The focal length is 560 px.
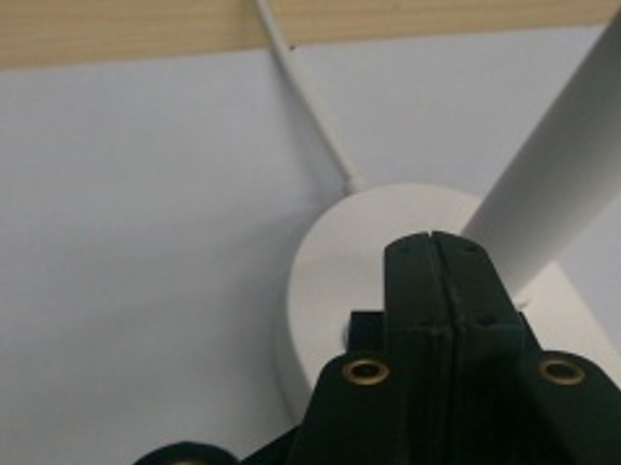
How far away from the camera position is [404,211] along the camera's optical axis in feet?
0.619

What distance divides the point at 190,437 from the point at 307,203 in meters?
0.095

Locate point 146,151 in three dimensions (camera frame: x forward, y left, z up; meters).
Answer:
(0.220, 0.060, 0.030)

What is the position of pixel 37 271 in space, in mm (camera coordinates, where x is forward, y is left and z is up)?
(187, 85, -12)

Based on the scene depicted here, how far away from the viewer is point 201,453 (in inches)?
2.38

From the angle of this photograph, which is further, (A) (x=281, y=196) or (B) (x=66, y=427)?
(A) (x=281, y=196)

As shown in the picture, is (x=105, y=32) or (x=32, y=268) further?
(x=105, y=32)

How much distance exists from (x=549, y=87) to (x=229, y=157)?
180mm

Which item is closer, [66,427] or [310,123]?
[66,427]

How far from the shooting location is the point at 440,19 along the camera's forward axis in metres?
0.344

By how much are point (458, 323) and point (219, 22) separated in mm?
264

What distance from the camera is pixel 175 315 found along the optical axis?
0.186 meters

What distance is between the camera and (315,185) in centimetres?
22.6

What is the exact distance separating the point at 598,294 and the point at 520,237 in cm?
12.6

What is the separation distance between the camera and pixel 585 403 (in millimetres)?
61

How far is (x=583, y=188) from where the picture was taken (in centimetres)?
10.6

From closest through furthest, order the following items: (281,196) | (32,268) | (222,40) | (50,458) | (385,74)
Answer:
1. (50,458)
2. (32,268)
3. (281,196)
4. (385,74)
5. (222,40)

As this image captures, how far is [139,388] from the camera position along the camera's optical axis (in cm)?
17.2

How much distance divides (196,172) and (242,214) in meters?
0.025

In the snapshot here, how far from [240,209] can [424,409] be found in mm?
146

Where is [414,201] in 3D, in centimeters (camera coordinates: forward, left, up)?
(19.2, -3.6, 1.1)

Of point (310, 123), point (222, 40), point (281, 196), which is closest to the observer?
point (281, 196)

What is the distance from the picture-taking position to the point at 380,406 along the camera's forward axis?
0.209 ft
